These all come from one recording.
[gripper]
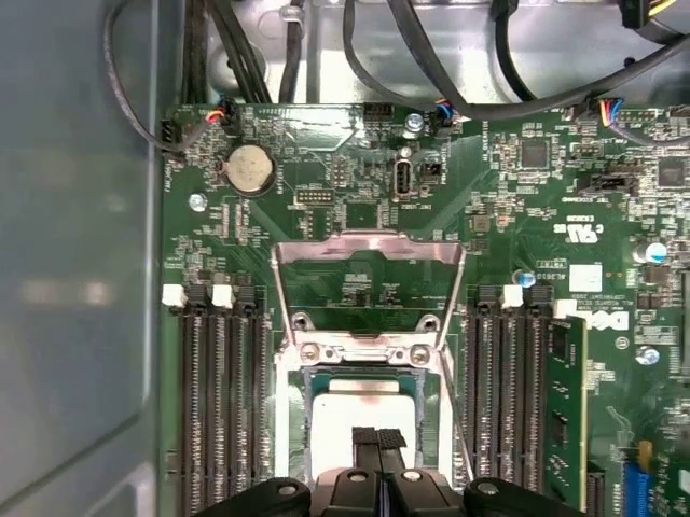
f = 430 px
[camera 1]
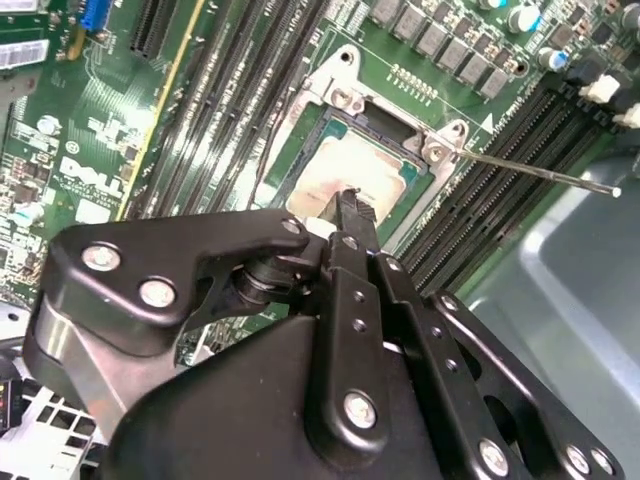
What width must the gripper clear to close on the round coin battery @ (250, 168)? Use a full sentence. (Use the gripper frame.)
Edge to edge, the round coin battery @ (250, 168) spans 0.020 meters.
